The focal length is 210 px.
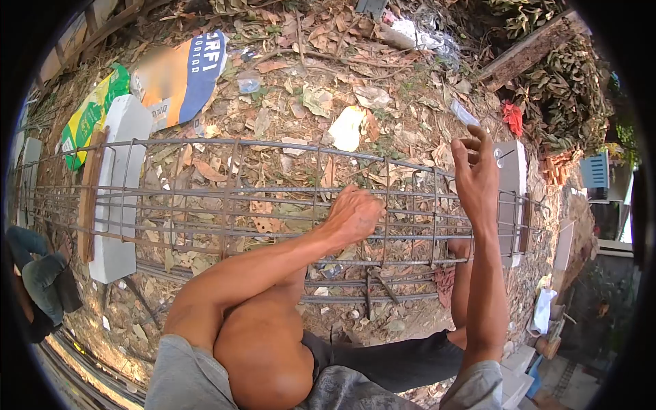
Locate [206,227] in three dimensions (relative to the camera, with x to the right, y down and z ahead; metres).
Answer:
(-0.383, 0.032, 0.592)

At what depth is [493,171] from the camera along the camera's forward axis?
22.7 cm

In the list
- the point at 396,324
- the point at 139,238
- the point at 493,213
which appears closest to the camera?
the point at 493,213

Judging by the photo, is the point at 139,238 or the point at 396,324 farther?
the point at 396,324

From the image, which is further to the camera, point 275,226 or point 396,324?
point 396,324

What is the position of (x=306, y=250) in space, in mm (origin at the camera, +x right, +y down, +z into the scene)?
(-32, 55, 340)

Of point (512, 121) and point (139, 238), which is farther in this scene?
point (512, 121)

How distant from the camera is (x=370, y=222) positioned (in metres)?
0.383

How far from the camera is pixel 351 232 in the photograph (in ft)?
1.207

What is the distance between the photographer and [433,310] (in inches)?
30.37

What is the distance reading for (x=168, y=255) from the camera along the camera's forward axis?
0.544m

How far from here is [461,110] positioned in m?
0.735

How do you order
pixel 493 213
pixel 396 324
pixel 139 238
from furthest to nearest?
pixel 396 324, pixel 139 238, pixel 493 213

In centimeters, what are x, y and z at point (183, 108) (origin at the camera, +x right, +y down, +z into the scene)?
(-48.2, -36.7, 51.6)

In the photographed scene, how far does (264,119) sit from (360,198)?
17.21 inches

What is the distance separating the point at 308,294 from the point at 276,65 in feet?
2.646

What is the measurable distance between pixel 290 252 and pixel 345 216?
11.9cm

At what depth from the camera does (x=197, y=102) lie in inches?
20.26

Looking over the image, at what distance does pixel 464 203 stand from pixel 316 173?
1.520 ft

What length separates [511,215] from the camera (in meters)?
0.628

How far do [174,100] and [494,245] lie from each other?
91.7 centimetres

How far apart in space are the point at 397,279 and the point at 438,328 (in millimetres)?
411

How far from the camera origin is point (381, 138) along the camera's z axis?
70.0 cm
